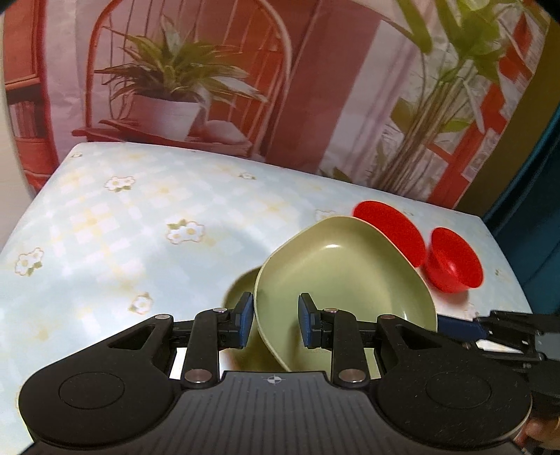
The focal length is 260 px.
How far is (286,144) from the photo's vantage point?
1.516 feet

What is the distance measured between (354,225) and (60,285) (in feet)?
0.899

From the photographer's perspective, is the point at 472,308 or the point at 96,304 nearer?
the point at 96,304

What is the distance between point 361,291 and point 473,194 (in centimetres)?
55.8

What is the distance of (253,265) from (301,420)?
22.0 centimetres

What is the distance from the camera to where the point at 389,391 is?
1.95 inches

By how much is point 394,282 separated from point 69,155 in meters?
0.466

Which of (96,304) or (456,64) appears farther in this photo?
(456,64)

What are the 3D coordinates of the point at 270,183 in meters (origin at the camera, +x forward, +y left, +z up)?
(0.369, 0.006, 0.071)

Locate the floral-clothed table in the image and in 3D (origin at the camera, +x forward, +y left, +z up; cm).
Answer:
[104,228], at (24.2, 18.6, 0.6)

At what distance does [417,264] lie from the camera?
276mm

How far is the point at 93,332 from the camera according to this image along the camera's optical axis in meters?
0.169

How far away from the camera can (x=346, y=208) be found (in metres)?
0.374

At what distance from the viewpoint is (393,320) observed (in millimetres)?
86

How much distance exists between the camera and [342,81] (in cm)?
36.1

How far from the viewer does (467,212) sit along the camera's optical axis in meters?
0.556

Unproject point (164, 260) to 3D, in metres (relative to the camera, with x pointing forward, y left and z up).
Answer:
(0.238, 0.107, -0.027)

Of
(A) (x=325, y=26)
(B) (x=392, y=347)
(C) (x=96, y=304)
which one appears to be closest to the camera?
(B) (x=392, y=347)
